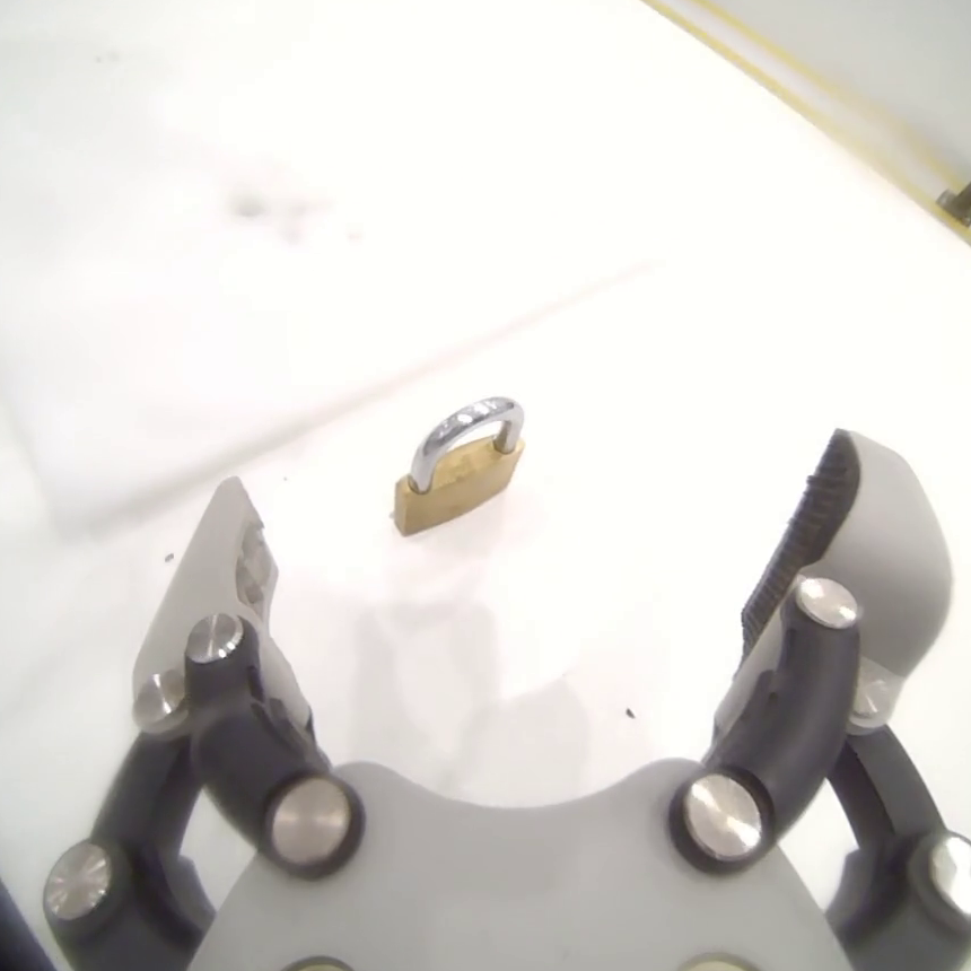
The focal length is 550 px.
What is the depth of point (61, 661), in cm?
15.3
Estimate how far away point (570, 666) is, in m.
0.186
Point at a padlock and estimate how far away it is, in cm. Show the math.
Location: (460, 477)
Opposite edges: (394, 503), (522, 424)
Size in pixels = sqrt((522 - 394)**2 + (503 - 424)**2) = 150 px
Physical size ~ 5.0 cm
Distance from the camera = focal length * physical size / size in pixels = 550 * 5.0 / 150 = 18.3 cm
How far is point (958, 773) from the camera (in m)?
0.197
